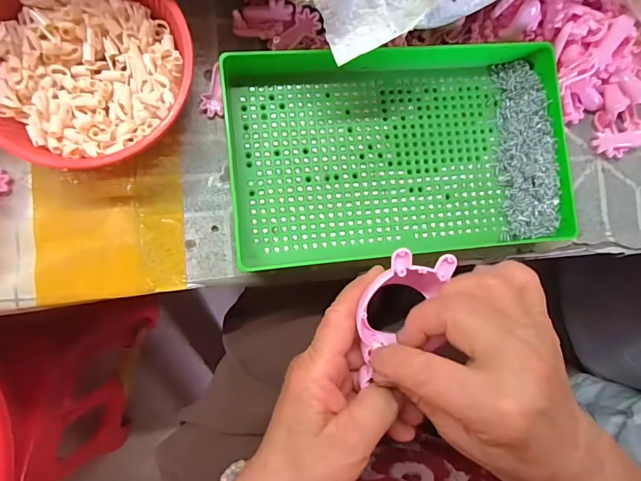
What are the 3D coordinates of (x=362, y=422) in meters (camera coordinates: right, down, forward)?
(0.022, 0.097, 0.221)

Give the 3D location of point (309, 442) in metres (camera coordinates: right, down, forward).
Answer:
(-0.006, 0.107, 0.219)

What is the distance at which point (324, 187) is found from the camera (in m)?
0.305

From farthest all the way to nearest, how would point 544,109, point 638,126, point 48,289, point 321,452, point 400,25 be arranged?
point 638,126 > point 544,109 > point 48,289 > point 400,25 > point 321,452

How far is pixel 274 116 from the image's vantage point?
0.305 m

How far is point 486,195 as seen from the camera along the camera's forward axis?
32.0 cm

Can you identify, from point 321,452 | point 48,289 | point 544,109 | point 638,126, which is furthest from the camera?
point 638,126

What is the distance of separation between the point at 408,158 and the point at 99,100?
224 millimetres

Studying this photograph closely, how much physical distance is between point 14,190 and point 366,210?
0.250 metres

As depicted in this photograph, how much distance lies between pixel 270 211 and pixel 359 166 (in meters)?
0.075

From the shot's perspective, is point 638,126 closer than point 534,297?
No

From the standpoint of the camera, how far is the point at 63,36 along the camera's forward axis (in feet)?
0.900

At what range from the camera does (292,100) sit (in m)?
0.307

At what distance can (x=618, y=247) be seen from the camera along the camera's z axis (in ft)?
1.102

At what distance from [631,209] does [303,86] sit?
0.289 m

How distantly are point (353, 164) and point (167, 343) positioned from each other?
73.5 centimetres

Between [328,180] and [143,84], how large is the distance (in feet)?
0.472

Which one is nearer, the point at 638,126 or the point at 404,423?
the point at 404,423

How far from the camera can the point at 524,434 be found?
189 mm

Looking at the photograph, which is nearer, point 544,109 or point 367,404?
point 367,404

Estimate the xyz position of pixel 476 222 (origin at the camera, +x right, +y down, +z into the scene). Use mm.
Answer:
(121, -14, 319)

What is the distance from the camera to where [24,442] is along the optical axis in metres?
0.565

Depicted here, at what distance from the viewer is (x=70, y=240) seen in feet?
0.945
